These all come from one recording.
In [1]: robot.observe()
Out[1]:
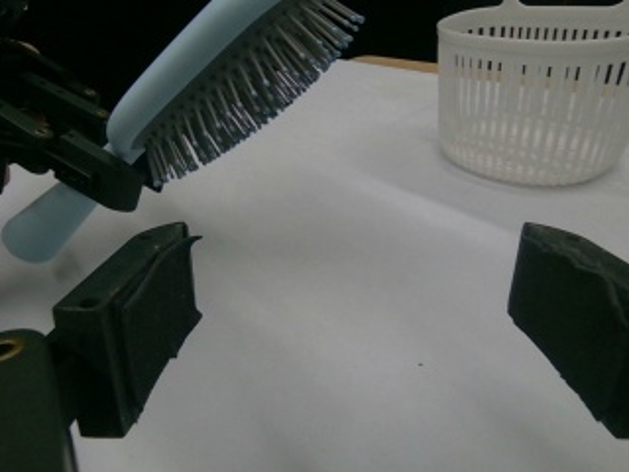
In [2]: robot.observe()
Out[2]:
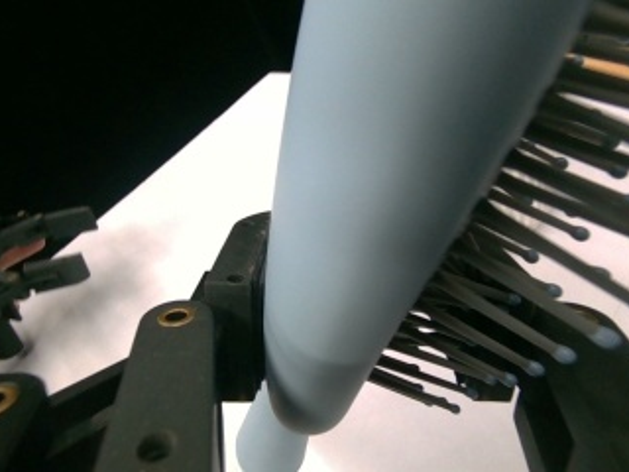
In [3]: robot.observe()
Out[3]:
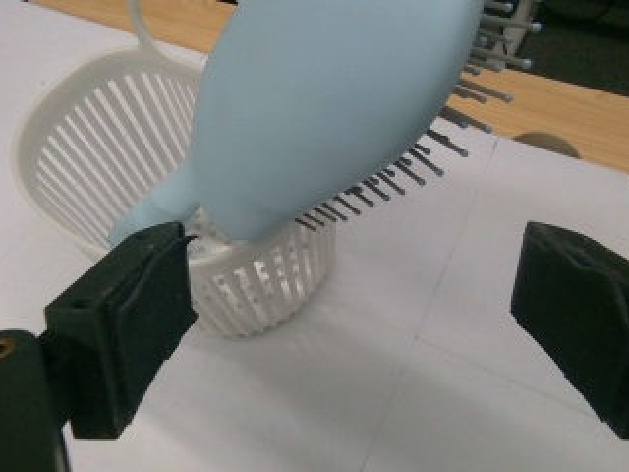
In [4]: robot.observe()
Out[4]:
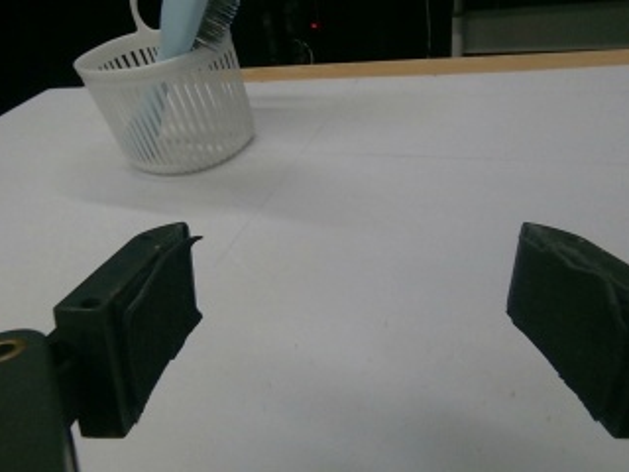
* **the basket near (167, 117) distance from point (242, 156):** 7.0 cm.
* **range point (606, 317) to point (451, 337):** 13.1 cm.
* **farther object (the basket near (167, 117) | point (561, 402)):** The basket near (167, 117).
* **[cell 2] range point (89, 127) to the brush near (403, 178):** 120.6 cm.
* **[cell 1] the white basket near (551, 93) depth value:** 24.2 cm.
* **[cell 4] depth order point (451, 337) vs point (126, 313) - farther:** Point (451, 337).
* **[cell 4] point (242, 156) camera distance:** 36.9 cm.
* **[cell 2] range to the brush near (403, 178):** 4.8 cm.
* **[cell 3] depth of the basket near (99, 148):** 22.3 cm.
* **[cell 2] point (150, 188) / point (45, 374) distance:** 24.7 cm.
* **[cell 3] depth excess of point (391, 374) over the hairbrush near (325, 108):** 11.5 cm.
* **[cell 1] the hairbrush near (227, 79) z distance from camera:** 17.3 cm.
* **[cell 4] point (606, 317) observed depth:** 7.0 cm.
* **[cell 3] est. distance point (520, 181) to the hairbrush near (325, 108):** 21.0 cm.
